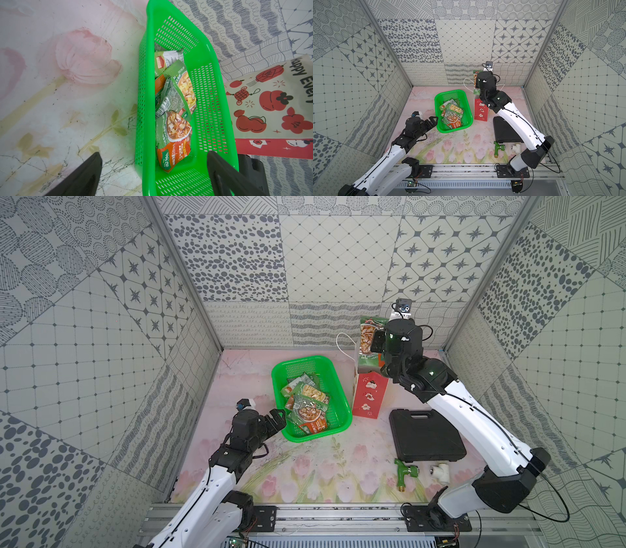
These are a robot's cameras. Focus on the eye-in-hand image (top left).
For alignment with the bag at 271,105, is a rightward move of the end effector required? yes
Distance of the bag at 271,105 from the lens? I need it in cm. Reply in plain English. The bag at 271,105 sits about 26.9 centimetres away.
